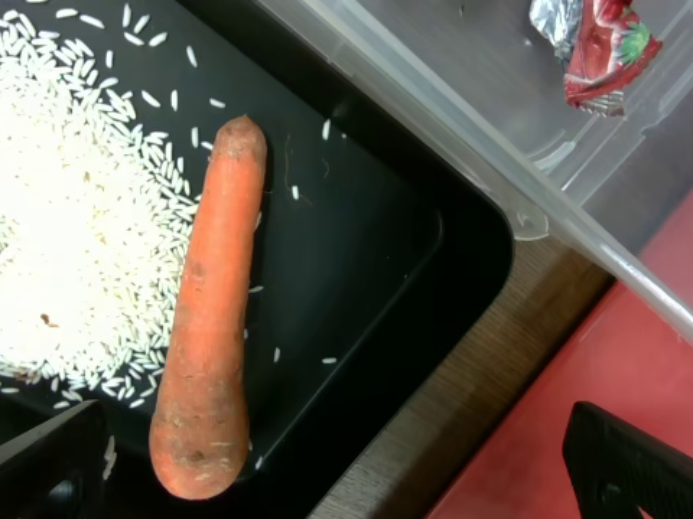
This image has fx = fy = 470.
From the viewpoint of this photo, point 555,330 is 23.2 cm away.
From the viewpoint of this photo, point 507,405 is 24.3 cm away.
From the viewpoint of this photo, point 438,25 is 17.2 cm away.
From the viewpoint of this photo, point 322,108 is 17.0 cm away.
From the viewpoint of this photo, point 618,222 is 20.9 cm away.
From the viewpoint of this photo, point 292,114 is 17.1 cm away.
The estimated depth of point 472,343 from the camera is 22.5 cm.
